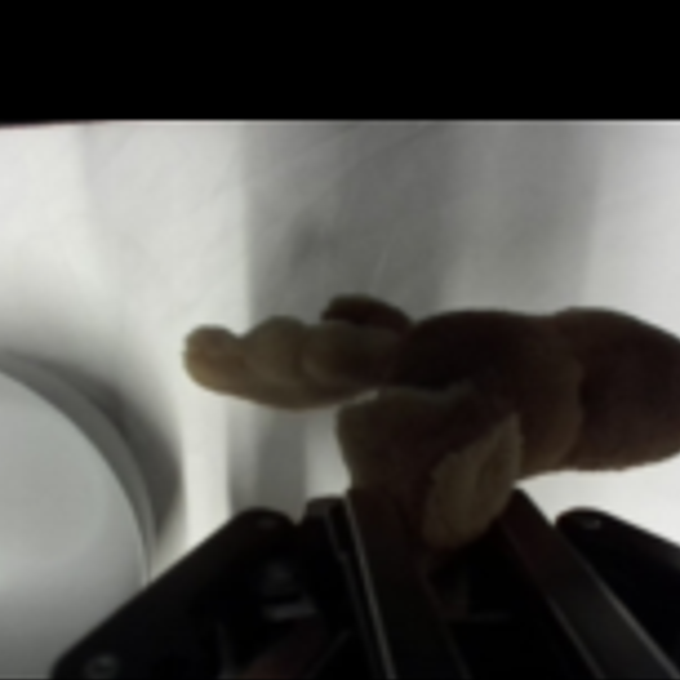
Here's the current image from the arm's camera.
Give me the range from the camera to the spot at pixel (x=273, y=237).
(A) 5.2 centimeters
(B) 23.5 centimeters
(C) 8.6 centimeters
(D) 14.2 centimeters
B
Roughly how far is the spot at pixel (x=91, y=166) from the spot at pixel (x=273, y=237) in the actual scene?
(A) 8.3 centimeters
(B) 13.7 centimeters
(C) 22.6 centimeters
A
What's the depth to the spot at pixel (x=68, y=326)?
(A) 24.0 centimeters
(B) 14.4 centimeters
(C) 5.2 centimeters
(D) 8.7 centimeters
A
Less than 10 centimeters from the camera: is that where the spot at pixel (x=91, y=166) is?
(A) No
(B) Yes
A
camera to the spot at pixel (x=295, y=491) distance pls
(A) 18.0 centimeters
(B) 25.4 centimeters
B
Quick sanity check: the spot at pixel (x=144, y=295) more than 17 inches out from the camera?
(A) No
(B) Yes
A
